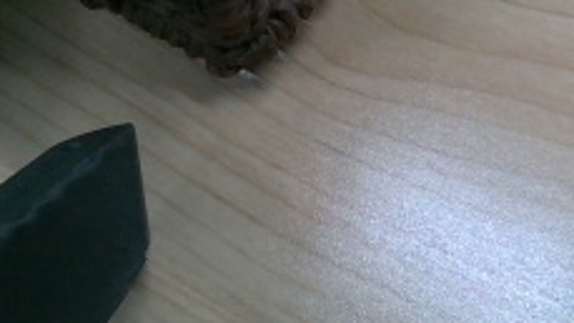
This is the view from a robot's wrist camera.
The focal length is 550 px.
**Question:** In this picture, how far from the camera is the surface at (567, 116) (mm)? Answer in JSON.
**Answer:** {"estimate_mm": 100}

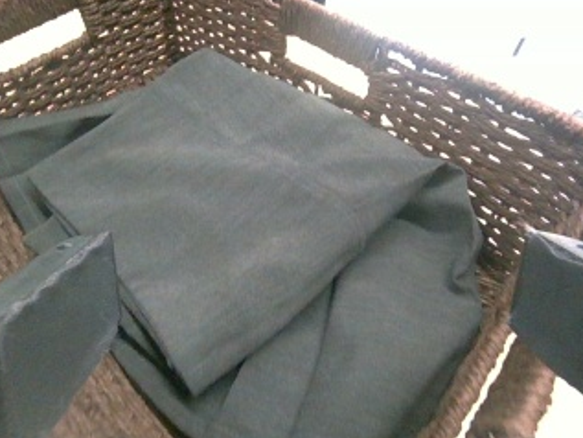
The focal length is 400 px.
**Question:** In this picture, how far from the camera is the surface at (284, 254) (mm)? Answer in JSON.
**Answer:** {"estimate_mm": 221}

